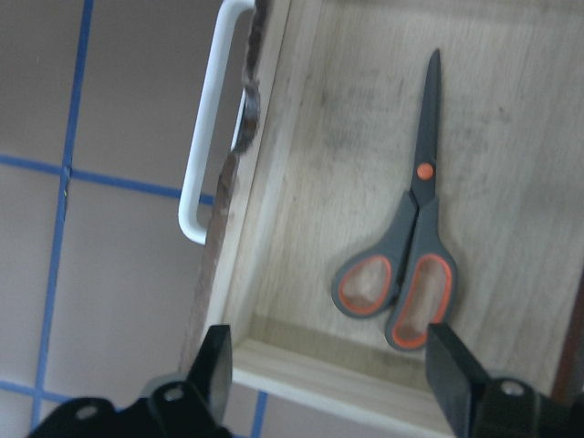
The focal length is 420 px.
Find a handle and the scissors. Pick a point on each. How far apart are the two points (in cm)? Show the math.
Handle: at (429, 289), depth ~ 27.0 cm
Scissors: at (408, 268), depth ~ 26.7 cm
Offset across the image ~ 2.0 cm
Depth offset = 27.0 - 26.7 = 0.3 cm
Straight-line distance = sqrt(offset across the image**2 + depth offset**2) = sqrt(2.0**2 + 0.3**2) = 2.0 cm
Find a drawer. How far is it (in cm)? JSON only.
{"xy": [308, 198], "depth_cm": 29.3}
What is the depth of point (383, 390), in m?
0.276
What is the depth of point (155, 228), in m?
0.421
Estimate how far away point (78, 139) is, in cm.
42.5
